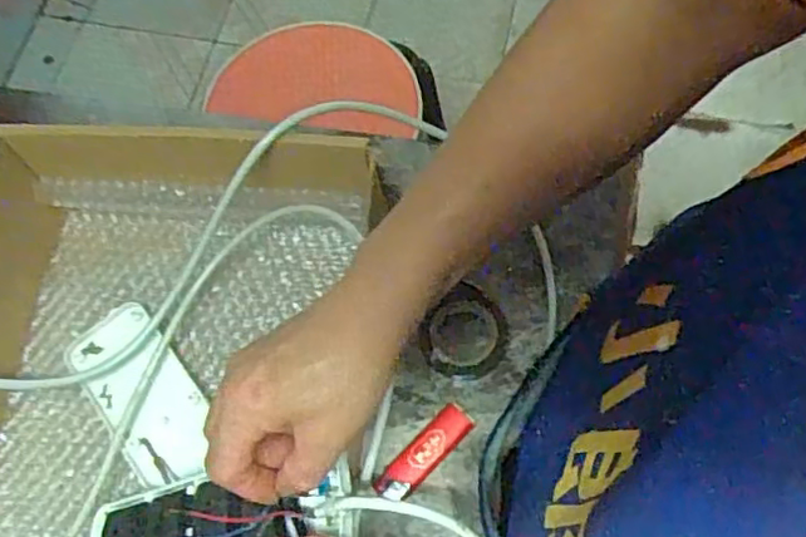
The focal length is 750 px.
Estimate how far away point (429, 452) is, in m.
0.522
